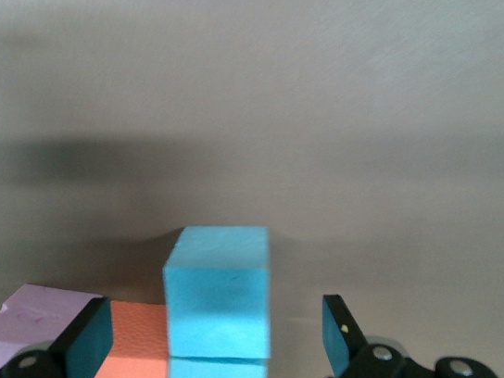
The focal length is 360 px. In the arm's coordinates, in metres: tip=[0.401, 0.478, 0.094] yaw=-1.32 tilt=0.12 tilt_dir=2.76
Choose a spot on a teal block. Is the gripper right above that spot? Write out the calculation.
Teal block: pixel (216, 270)
Where the gripper would land: (225, 267)
Error right in the image ≈ -0.005 m
Error up in the image ≈ 0.000 m
Image right, in the arm's axes = (cos(yaw), sin(yaw)) = (cos(-1.32), sin(-1.32)) = (0.248, -0.969)
Image up, in the arm's axes = (-sin(yaw), cos(yaw)) = (0.969, 0.248)
Move = error right * image right + error up * image up = -0.005 * (0.248, -0.969) + 0.000 * (0.969, 0.248) = (-0.001, 0.005) m
Target = tip + move = (0.401, 0.478) + (-0.001, 0.005) = (0.400, 0.483) m
Length of the move = sqrt((-0.001)^2 + 0.005^2) = 0.005 m
Lined up (within 0.02 m)? 0.005 < 0.02, so yes
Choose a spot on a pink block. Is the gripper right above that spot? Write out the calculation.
Pink block: pixel (32, 317)
Where the gripper would land: (225, 267)
Error right in the image ≈ -0.132 m
Error up in the image ≈ -0.051 m
Image right, in the arm's axes = (cos(yaw), sin(yaw)) = (cos(-1.32), sin(-1.32)) = (0.248, -0.969)
Image up, in the arm's axes = (-sin(yaw), cos(yaw)) = (0.969, 0.248)
Move = error right * image right + error up * image up = -0.132 * (0.248, -0.969) + (-0.051) * (0.969, 0.248) = (-0.082, 0.115) m
Target = tip + move = (0.401, 0.478) + (-0.082, 0.115) = (0.319, 0.593) m
Length of the move = sqrt((-0.082)^2 + 0.115^2) = 0.141 m
Lined up (within 0.02 m)? 0.141 >= 0.02, so no
